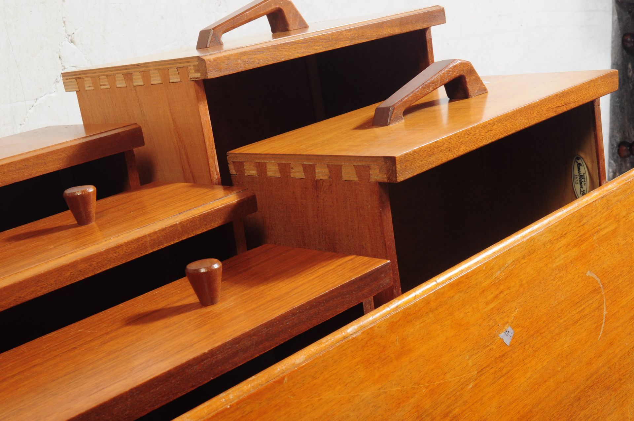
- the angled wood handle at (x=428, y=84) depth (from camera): 83 cm
